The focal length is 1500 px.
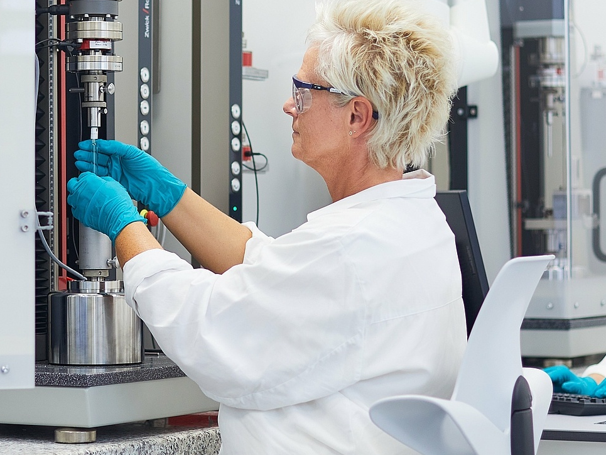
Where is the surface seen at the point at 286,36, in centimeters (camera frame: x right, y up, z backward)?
(-5, 59, -458)

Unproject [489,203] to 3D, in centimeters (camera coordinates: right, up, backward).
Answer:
(51, 7, -417)

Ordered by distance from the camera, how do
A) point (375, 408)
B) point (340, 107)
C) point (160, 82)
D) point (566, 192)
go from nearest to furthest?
point (375, 408) < point (340, 107) < point (160, 82) < point (566, 192)

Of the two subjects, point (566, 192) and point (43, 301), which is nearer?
point (43, 301)

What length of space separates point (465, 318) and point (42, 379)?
0.68 metres

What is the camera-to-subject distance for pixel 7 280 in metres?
2.28

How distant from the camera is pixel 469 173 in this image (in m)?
4.20

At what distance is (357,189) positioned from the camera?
2329 millimetres

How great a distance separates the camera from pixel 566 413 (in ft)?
9.54

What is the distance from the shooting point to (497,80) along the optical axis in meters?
4.13

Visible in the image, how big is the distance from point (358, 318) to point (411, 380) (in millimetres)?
135

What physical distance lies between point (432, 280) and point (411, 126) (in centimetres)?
27

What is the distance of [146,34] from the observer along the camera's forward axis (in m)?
2.97

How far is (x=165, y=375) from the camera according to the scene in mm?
2485

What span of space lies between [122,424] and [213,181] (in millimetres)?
1006

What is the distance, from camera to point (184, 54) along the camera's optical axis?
11.0 ft

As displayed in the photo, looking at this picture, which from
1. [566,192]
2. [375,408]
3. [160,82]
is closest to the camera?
[375,408]

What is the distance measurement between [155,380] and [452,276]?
56cm

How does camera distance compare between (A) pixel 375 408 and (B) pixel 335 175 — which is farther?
(B) pixel 335 175

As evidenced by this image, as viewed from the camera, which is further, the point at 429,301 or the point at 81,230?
the point at 81,230

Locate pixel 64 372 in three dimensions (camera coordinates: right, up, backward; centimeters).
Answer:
(-38, -23, -240)

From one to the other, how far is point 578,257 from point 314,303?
2.21 m

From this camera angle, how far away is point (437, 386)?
2182mm
